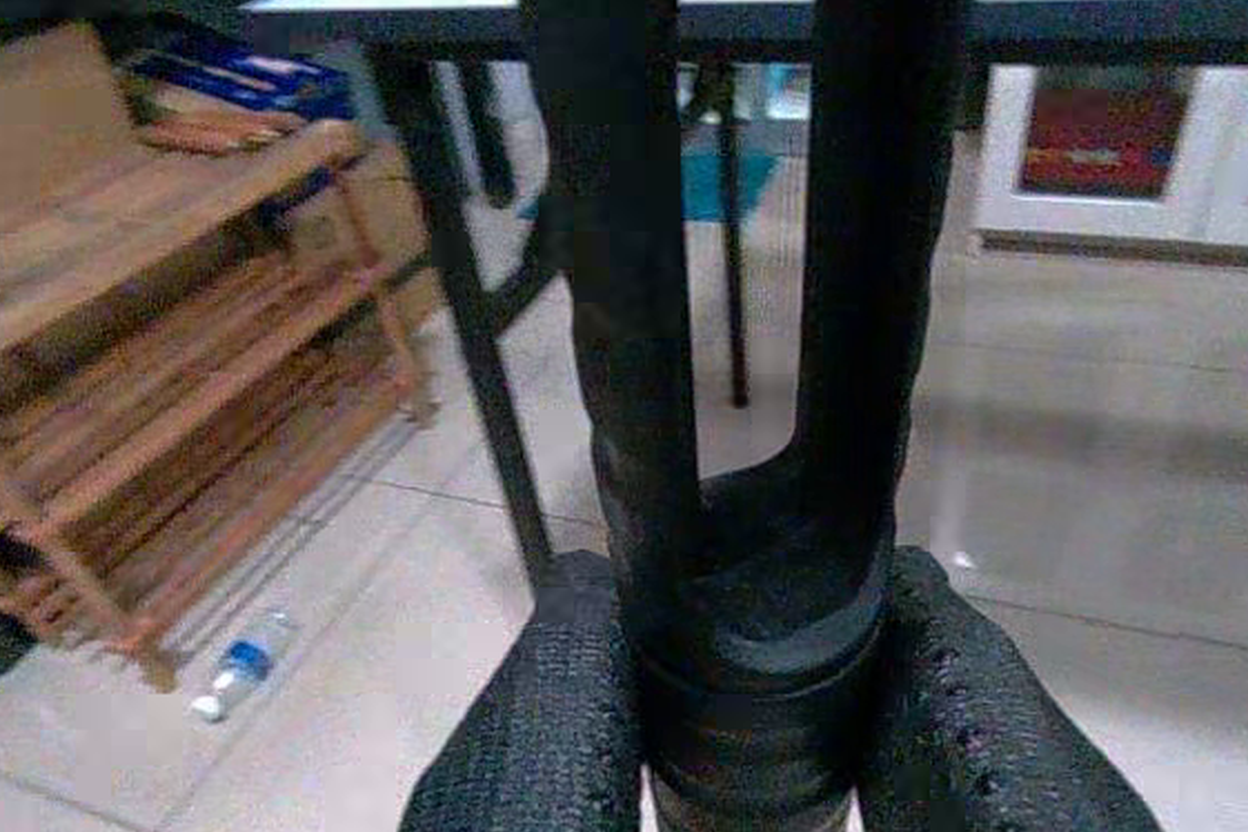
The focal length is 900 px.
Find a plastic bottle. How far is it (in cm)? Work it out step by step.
Position in the image: (259, 648)
Edge pixels: (209, 719), (282, 610)
Apparent size = √((282 - 209)² + (719 - 610)²) = 131 px
Real size ≈ 14.9 cm
Distance = focal length × real size / apparent size = 900 × 14.9 / 131 = 102.4 cm
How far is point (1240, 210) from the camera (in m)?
1.328
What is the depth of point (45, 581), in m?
1.074
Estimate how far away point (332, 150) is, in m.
1.095
